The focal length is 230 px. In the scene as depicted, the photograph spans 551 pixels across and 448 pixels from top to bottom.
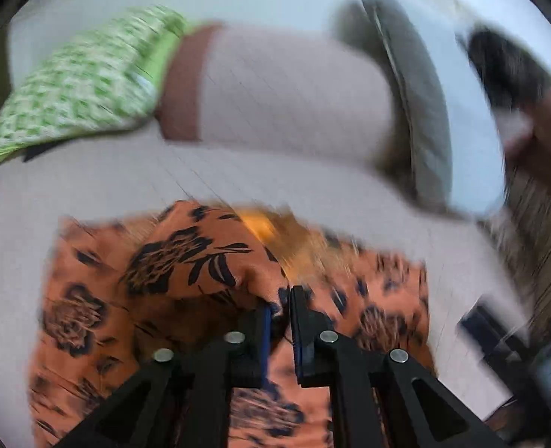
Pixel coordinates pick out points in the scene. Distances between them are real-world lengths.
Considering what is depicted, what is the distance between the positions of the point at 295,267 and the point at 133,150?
13.50 inches

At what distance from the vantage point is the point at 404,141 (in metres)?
0.378

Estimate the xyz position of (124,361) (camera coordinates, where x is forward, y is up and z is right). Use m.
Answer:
(0.150, -0.125, -0.142)

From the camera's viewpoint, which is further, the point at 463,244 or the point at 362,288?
the point at 463,244

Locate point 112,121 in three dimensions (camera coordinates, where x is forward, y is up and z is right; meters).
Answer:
(0.275, 0.168, -0.263)

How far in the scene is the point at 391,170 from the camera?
419mm

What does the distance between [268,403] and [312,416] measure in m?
0.047

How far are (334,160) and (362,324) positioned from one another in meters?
0.298

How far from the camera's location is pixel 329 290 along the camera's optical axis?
0.246 m

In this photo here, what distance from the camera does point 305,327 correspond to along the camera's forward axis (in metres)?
0.092

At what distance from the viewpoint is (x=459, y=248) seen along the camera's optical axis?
0.369 m

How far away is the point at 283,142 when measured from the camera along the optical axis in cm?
38.8

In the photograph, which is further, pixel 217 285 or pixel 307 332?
pixel 217 285

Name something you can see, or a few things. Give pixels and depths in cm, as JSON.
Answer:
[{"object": "pale checked bed cover", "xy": [91, 186], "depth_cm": 27.5}, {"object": "gold neckline", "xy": [297, 246], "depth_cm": 28.2}, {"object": "pink bolster", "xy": [287, 100], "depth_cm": 34.5}]

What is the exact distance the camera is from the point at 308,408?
16.5 centimetres

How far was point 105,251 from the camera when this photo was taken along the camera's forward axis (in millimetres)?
205

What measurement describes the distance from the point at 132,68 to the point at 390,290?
53.2 cm

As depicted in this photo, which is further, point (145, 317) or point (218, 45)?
point (218, 45)
